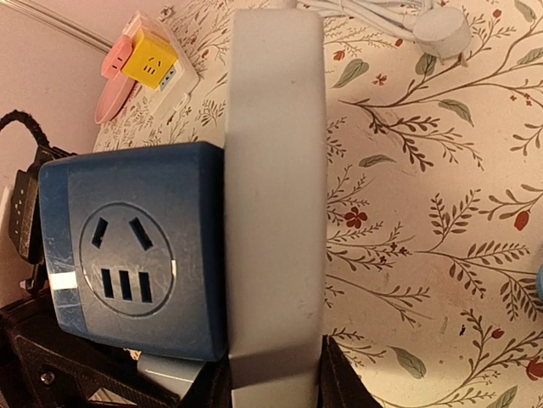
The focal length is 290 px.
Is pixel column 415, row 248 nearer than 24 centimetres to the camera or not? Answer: Yes
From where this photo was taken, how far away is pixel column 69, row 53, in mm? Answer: The camera is separated from pixel column 69, row 53 by 596 millimetres.
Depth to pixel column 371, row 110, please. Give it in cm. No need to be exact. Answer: Pixel column 371, row 110 is at a depth of 19 centimetres.
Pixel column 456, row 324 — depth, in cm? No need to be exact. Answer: Pixel column 456, row 324 sits 12 centimetres from the camera.
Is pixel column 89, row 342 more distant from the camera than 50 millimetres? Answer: Yes
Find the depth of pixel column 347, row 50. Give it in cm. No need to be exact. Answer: From the lens, pixel column 347, row 50 is about 21 centimetres away.
